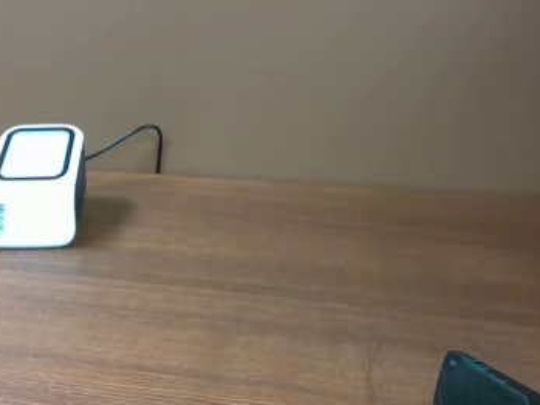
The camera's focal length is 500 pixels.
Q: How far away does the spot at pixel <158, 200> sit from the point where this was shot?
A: It's roughly 56.9 cm from the lens.
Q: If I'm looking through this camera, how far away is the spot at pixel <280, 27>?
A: It's 55.5 cm away.
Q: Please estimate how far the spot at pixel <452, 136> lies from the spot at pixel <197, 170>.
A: Estimated: 30.6 cm.
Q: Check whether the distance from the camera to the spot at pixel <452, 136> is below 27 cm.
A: no
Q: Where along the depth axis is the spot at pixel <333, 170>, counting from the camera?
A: Depth: 63.7 cm.
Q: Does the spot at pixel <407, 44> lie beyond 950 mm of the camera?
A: no
